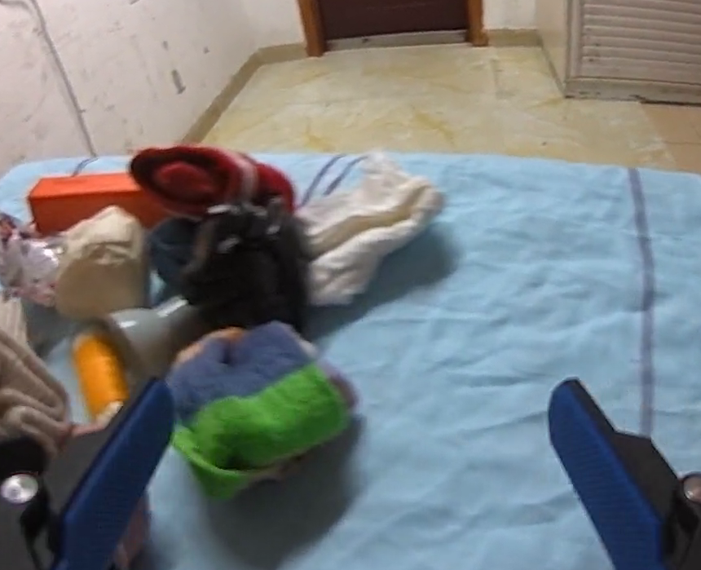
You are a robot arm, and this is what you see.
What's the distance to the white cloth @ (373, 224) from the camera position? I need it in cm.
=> 20.8 cm
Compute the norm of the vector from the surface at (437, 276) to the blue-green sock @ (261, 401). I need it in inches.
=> 3.8 in
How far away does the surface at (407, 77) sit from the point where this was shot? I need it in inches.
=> 80.9 in
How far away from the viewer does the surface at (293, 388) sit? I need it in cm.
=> 14.4 cm
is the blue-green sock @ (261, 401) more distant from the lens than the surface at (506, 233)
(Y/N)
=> N
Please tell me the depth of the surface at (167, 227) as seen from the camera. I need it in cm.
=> 20.5 cm
